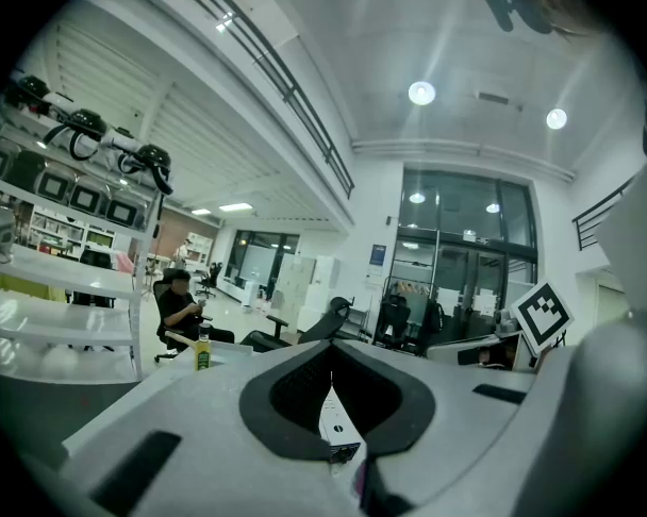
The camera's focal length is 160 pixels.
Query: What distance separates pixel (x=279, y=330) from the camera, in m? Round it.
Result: about 1.57 m
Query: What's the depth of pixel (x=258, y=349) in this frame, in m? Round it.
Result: about 1.14 m
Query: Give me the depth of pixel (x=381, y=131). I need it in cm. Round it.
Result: about 330 cm
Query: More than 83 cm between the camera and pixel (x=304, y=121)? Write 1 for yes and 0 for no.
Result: 1
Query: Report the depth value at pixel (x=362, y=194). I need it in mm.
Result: about 3847 mm
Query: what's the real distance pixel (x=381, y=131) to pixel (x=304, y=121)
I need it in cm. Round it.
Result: about 242 cm
